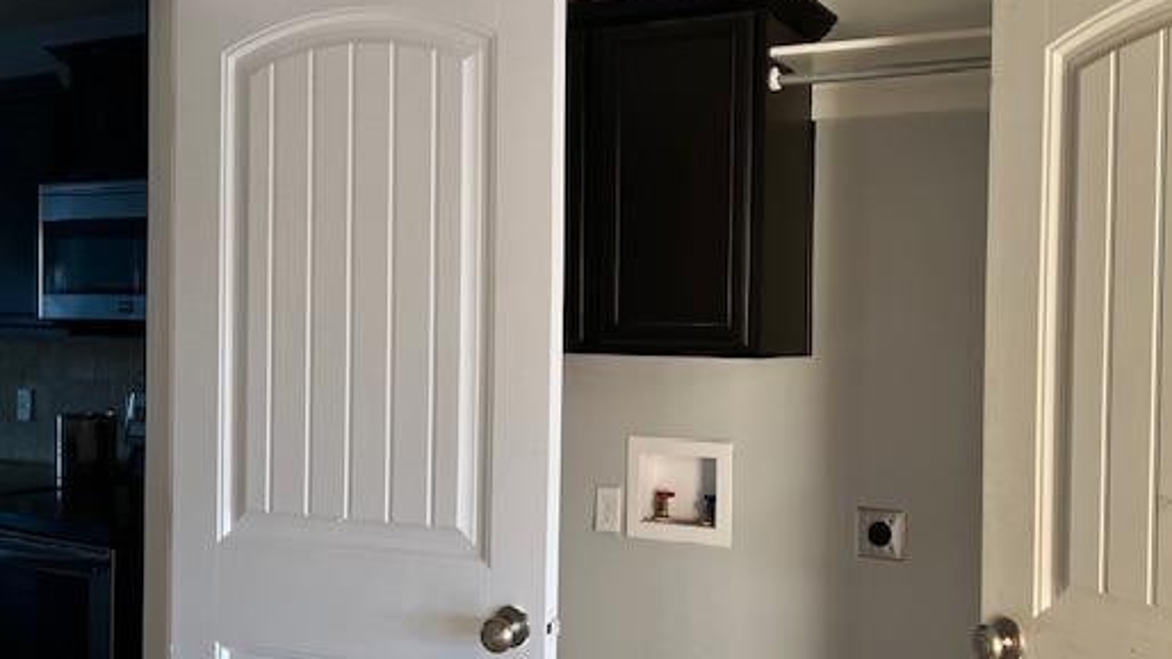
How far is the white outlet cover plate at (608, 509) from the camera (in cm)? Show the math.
Edges: (609, 485), (607, 533)
Actual span: about 12.0 cm
Span in pixels = sqrt((609 - 607)^2 + (533 - 485)^2) = 48 px
Focal length: about 1050 px
Distance = focal length * actual span / span in pixels = 1050 * 12.0 / 48 = 262.5 cm
